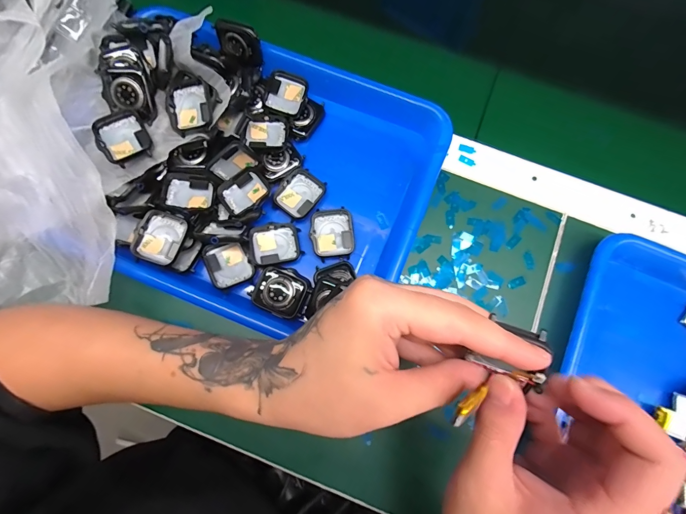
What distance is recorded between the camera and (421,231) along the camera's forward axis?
0.314 metres

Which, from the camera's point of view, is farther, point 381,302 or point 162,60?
point 162,60

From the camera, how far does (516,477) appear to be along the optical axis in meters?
0.170

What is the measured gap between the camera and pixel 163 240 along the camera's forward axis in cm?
28.3

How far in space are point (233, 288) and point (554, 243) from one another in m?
0.299

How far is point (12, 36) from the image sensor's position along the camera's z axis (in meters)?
0.259

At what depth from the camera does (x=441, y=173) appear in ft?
1.067

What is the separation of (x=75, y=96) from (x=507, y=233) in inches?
16.65

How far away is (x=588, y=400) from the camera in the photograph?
0.155m

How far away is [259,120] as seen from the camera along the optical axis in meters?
0.315

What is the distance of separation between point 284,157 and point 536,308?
10.59 inches

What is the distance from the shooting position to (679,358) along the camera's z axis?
29.0cm

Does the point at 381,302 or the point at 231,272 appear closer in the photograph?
the point at 381,302

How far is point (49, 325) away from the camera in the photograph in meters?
0.206

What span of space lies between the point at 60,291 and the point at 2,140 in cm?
12.6

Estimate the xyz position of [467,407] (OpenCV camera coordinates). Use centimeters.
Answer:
(5.8, 7.0, 15.5)

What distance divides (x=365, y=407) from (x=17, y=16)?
38.3cm

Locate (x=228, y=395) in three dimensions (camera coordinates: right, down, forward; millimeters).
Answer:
(-59, 71, 171)

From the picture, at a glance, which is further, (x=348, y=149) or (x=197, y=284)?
(x=348, y=149)

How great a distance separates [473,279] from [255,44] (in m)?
0.298

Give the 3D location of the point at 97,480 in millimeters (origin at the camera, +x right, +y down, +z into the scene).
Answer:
(-191, 174, 258)
